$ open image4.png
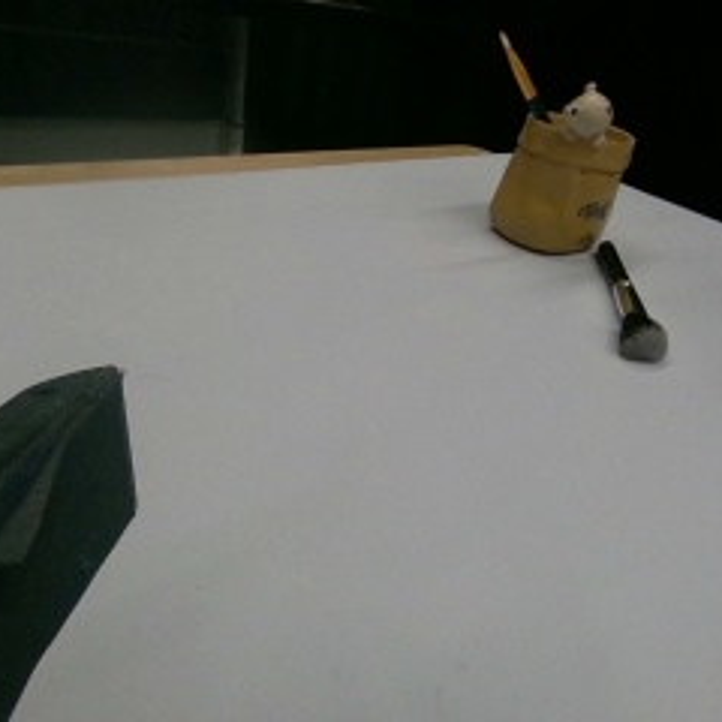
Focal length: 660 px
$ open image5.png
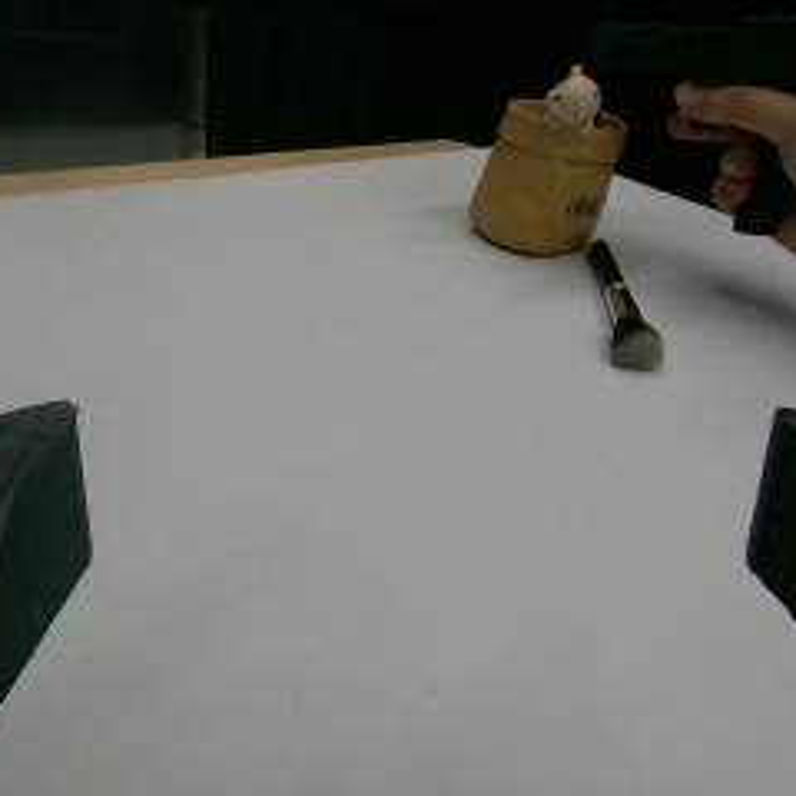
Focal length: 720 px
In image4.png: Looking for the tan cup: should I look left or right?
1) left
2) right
2
